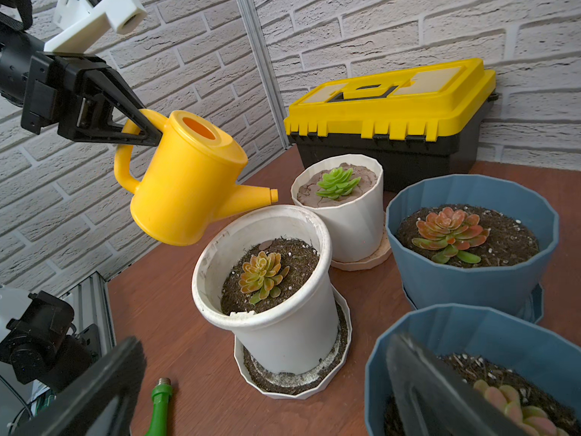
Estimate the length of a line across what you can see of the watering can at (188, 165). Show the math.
Real size ≈ 13.0 cm
Edge pixels: (133, 194), (236, 141)
Size in pixels = √((236 − 133)² + (194 − 141)²) = 116 px
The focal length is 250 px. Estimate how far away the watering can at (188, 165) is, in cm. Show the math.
Depth = focal length × real size / size in pixels = 250 × 13.0 / 116 = 28.0 cm
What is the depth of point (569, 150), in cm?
42.7
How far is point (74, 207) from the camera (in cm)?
63.9
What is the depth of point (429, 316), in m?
0.200
